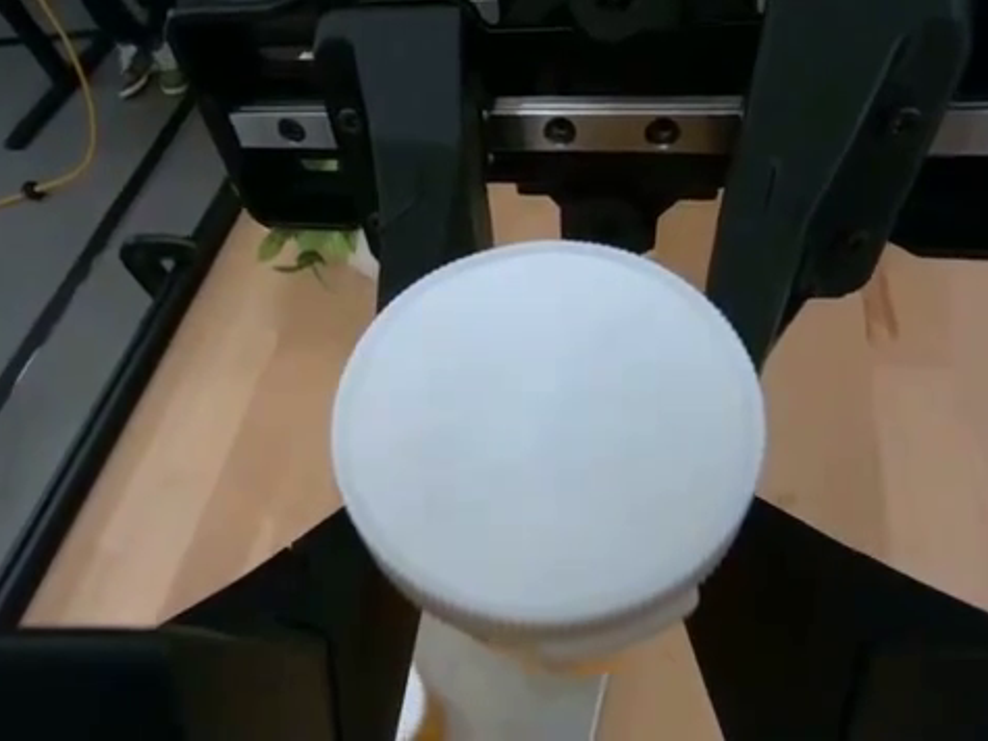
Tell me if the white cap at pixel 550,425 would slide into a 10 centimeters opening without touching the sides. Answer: yes
